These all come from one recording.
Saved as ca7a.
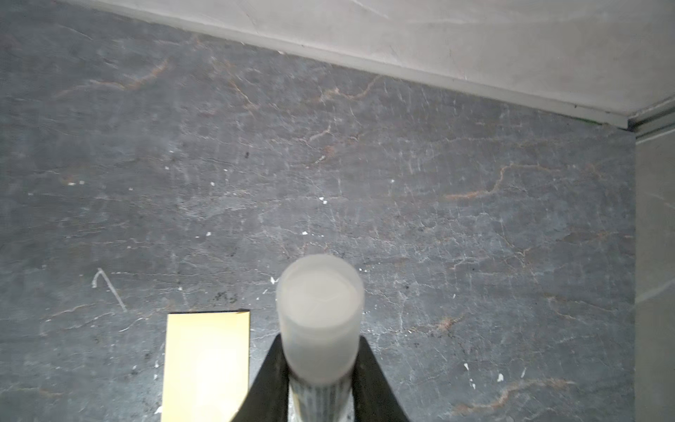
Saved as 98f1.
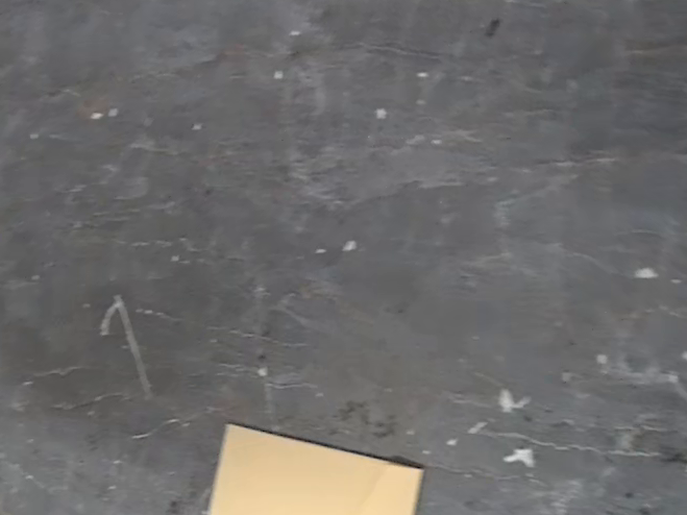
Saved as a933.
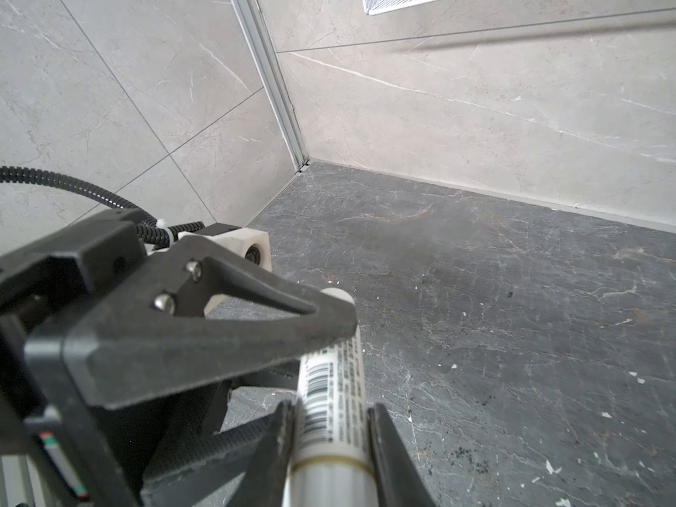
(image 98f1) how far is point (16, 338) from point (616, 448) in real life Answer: Taking depth into account, point (616, 448) and point (16, 338) are 369 mm apart.
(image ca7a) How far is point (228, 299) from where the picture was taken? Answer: From where the picture was taken, point (228, 299) is about 327 mm away.
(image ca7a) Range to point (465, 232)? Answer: The camera is separated from point (465, 232) by 348 mm.
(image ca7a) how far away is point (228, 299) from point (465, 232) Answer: A straight line from point (465, 232) to point (228, 299) would be 352 mm long.
